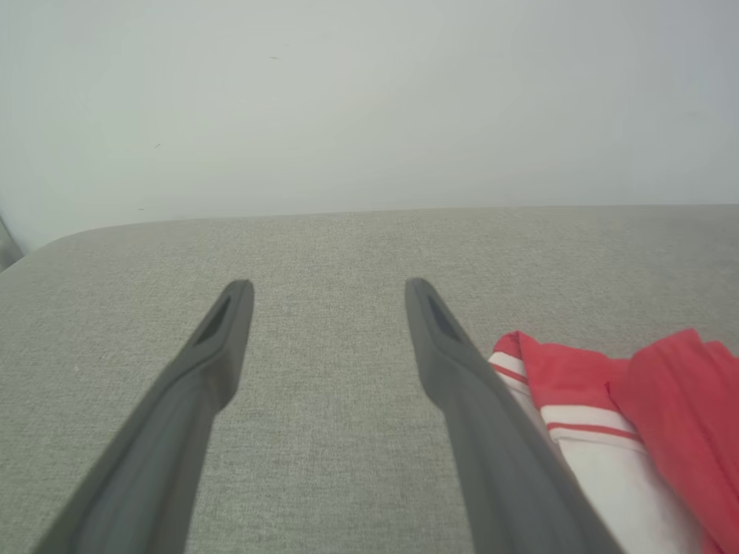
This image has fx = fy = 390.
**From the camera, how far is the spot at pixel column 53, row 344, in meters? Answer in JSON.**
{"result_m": 0.273}

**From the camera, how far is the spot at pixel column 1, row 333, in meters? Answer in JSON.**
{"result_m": 0.288}

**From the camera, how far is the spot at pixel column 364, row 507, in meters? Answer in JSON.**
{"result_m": 0.185}

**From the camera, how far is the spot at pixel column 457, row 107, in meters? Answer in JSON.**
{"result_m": 0.598}

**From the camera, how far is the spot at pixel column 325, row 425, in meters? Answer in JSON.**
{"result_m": 0.218}

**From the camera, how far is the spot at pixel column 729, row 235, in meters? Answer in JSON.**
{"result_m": 0.397}

